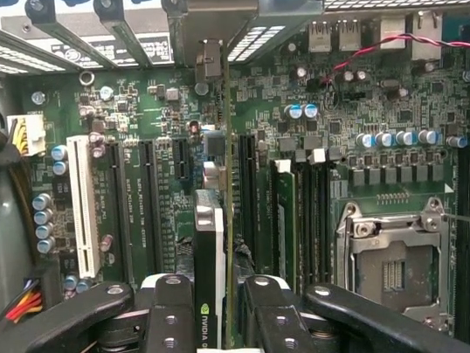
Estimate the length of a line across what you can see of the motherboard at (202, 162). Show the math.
Real span ~ 26.4 cm
Edges: (48, 148), (458, 187)
Span in pixels = sqrt((458 - 48)**2 + (187 - 148)**2) = 412 px
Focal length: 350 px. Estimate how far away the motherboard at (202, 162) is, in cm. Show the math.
Distance from the camera = focal length * real span / span in pixels = 350 * 26.4 / 412 = 22.4 cm
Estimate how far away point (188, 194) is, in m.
0.219
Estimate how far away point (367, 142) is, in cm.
21.0
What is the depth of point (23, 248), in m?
0.212
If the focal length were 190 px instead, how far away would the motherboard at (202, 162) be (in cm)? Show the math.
Distance from the camera = focal length * real span / span in pixels = 190 * 26.4 / 412 = 12.2 cm
